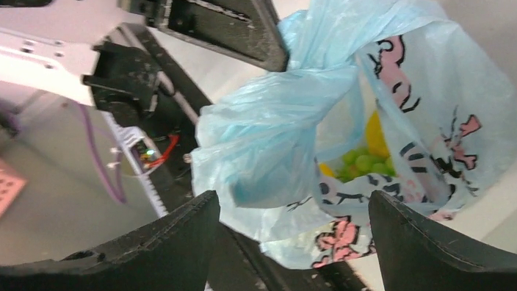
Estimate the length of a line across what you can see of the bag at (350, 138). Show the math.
Physical size ≈ 16.3 cm
Edge pixels: (252, 237), (460, 29)
Size in pixels = √((460 - 252)² + (237 - 29)²) = 294 px
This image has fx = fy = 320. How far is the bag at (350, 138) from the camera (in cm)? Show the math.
Distance = focal length · physical size / size in pixels = 320 · 16.3 / 294 = 17.7 cm
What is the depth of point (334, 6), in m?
0.153
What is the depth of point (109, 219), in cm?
47.4
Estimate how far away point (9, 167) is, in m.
0.566
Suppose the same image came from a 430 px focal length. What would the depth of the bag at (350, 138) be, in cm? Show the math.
Distance = focal length · physical size / size in pixels = 430 · 16.3 / 294 = 23.8 cm
